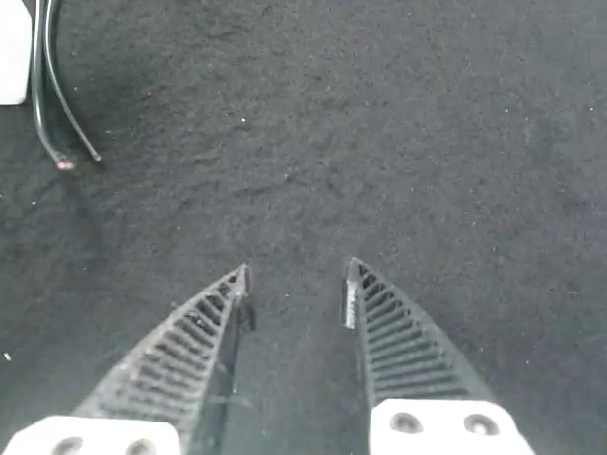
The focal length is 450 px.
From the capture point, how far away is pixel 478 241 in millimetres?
204

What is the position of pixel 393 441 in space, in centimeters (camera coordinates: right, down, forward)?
(1.5, 3.5, 7.5)

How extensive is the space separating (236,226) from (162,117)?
0.06 meters

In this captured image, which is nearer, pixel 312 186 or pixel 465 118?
pixel 312 186

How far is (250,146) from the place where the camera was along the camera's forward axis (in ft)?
0.67

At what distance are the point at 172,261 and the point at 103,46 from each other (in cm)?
10.9

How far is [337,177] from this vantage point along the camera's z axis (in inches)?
8.04

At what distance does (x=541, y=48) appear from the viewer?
0.788ft

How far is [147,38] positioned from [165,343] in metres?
0.17

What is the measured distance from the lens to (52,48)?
0.20m

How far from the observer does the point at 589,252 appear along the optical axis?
210mm

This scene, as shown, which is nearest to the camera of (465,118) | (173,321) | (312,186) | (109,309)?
(173,321)

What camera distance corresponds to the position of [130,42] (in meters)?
0.21

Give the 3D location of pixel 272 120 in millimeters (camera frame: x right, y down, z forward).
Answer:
(-15, -50, 208)

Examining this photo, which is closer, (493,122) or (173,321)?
(173,321)

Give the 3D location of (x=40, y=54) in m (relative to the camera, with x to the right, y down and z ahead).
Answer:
(-0.121, -0.080, 0.203)

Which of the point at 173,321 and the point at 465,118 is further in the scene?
the point at 465,118

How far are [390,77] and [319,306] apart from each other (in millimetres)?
120

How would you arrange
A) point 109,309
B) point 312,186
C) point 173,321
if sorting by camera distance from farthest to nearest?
point 312,186
point 109,309
point 173,321

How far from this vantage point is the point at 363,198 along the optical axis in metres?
0.20

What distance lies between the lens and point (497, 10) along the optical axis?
0.24 metres

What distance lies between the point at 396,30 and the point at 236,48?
0.08m
